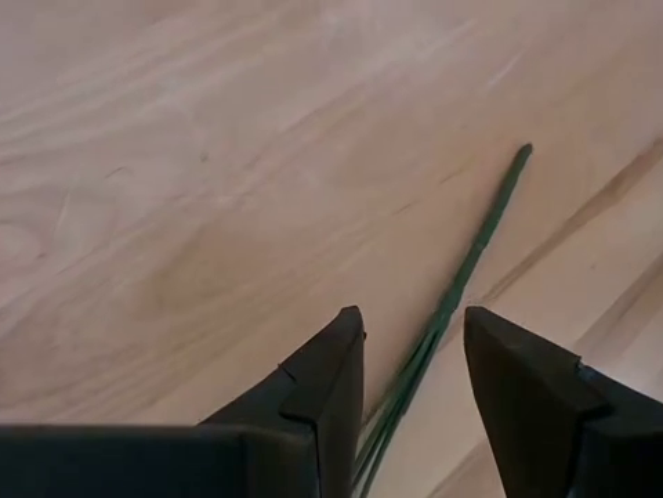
[request] Please report the distance between the lens and the point at 514,476.
[reply] From the viewpoint of this photo, the point at 514,476 is 0.075 meters away.
[request] From the camera, how far is the point at 207,136?
[reply] The point at 207,136 sits 0.144 meters from the camera.
[request] Tell me the distance between the camera and the point at 656,282.
[reply] The point at 656,282 sits 0.202 meters from the camera.
[request] how far apart the point at 594,285 and the point at 60,363
[reply] The vector from the point at 594,285 to the point at 60,363 has a length of 0.204 meters.
[request] Determine the distance from the point at 514,476 to the point at 207,136.
[reply] The point at 207,136 lies at a distance from the point at 514,476 of about 0.124 meters.
[request] The point at 421,183 is how far from the camera?
[reply] The point at 421,183 has a depth from the camera of 0.166 meters.
